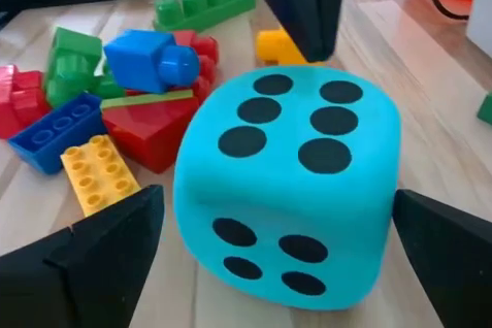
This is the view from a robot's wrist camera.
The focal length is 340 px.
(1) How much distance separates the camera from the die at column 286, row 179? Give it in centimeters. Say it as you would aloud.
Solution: ten centimetres
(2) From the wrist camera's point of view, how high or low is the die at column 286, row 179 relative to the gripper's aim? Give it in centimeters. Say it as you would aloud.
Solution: up: one centimetre
